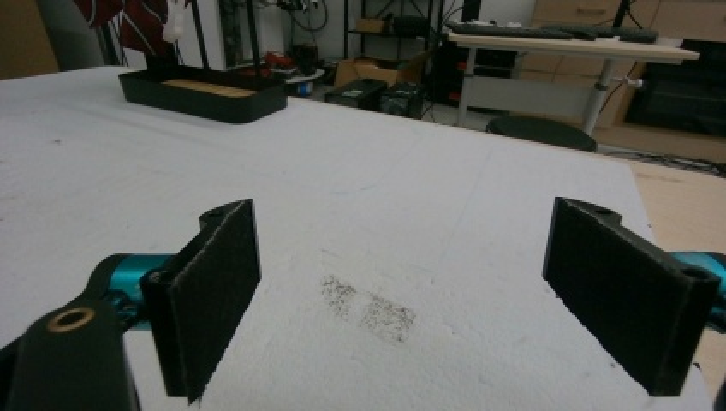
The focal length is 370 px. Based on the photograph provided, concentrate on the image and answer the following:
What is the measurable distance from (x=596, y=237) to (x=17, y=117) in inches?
21.13

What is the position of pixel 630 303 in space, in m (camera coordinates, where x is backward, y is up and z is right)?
(-0.073, -0.020, 0.053)

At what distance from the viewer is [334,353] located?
15.9cm

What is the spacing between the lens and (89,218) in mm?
239

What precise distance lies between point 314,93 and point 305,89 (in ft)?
0.242

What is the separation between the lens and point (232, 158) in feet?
1.075

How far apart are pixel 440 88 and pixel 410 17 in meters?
0.559

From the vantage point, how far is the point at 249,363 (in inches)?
6.04

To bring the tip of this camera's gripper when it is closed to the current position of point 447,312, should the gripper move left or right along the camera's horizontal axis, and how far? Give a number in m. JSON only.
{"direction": "right", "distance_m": 0.033}

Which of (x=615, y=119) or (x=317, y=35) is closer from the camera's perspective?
(x=615, y=119)

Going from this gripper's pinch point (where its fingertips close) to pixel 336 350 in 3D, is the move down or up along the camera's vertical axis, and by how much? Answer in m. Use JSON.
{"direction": "down", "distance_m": 0.056}

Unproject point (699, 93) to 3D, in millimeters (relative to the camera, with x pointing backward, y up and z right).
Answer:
(-2176, 657, 1982)

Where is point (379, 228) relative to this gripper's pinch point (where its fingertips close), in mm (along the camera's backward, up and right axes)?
(-130, -9, 2)

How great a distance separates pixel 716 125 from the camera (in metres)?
2.216

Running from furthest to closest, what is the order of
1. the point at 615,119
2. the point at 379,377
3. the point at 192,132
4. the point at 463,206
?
the point at 615,119 > the point at 192,132 > the point at 463,206 > the point at 379,377

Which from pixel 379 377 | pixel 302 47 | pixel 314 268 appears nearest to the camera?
pixel 379 377

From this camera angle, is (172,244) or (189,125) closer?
(172,244)

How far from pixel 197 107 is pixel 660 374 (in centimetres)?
44.7

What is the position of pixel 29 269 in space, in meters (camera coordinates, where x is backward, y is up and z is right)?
(-0.195, -0.034, -0.176)

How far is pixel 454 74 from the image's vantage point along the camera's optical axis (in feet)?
9.099

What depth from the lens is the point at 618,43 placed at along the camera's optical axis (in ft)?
4.392

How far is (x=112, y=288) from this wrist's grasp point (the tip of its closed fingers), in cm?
7.1

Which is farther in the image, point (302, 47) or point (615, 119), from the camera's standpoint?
point (302, 47)

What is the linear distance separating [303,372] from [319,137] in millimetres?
268

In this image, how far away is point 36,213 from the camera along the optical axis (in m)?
0.241

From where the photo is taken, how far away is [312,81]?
300.3cm

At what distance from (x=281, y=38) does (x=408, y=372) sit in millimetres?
3272
